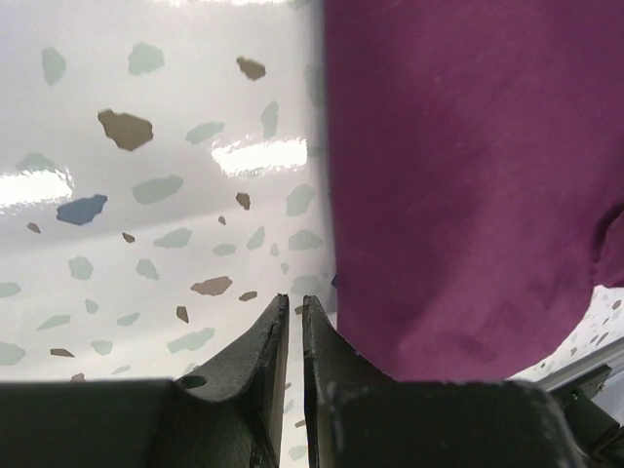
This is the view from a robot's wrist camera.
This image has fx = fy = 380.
i need the depth for pixel (337, 19)
Measure in cm. Digits only.
=> 14.9
Is pixel (273, 311) nearer to the camera than pixel (116, 328), or the other way round?
=> pixel (273, 311)
Say the depth of pixel (321, 346). Measure in cm. Digits only.
=> 9.4
How far into the scene is pixel (324, 77), counting from the camera (cm)? Digits only.
=> 17.2
At what distance from the camera does pixel (427, 90) appear (cm)? Digits only.
=> 14.3
Along the viewing direction, how far away is pixel (216, 267) (cm)? Digits only.
=> 19.6
